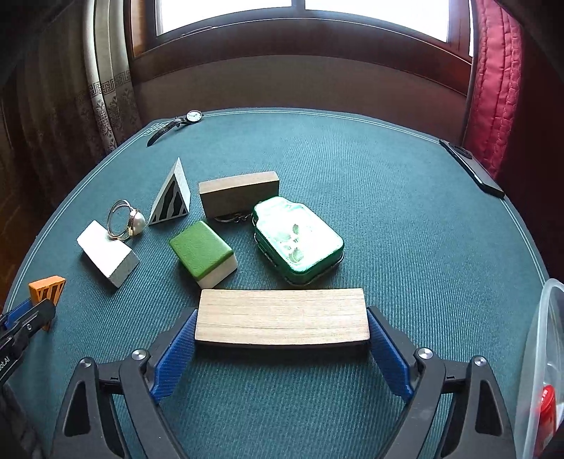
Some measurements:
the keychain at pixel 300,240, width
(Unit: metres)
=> ~0.042 metres.
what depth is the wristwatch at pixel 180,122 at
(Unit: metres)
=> ~0.314 metres.
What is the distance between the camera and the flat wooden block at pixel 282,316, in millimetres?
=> ~105 millimetres.
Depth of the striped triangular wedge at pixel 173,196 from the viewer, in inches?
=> ~6.1 inches.
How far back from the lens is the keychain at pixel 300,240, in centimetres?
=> ~13.1 centimetres.
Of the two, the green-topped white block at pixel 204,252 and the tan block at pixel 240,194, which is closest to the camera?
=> The green-topped white block.
